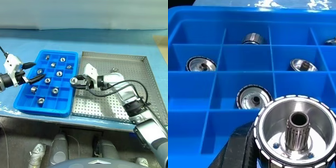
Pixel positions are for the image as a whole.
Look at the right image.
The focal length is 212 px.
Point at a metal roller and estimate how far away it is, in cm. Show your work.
Position in the image: (297, 140)
Opposite edges: (255, 120), (333, 160)
Size in the image = √((333 - 255)² + (160 - 120)²) = 88 px
Real size ≈ 3.3 cm
Distance from the camera = focal length × real size / size in the image = 212 × 3.3 / 88 = 7.9 cm
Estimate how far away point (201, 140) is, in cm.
15.0
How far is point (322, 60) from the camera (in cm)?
22.3
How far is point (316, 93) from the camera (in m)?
0.213
